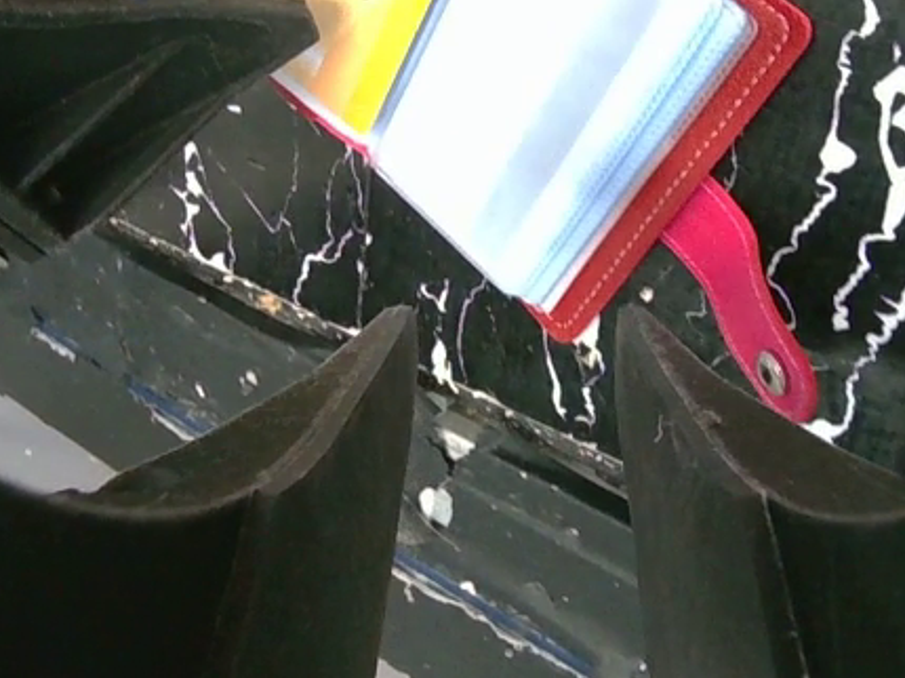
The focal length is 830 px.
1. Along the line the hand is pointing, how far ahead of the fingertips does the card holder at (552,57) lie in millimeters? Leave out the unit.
75
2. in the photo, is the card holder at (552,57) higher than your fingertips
yes
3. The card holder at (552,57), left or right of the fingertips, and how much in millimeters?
8 right
